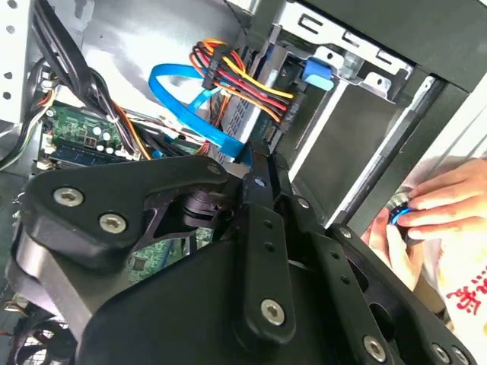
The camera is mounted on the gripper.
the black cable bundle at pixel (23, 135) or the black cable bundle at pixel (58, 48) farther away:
The black cable bundle at pixel (23, 135).
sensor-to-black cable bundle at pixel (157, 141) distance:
27 centimetres.
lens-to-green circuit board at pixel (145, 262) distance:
40 centimetres.
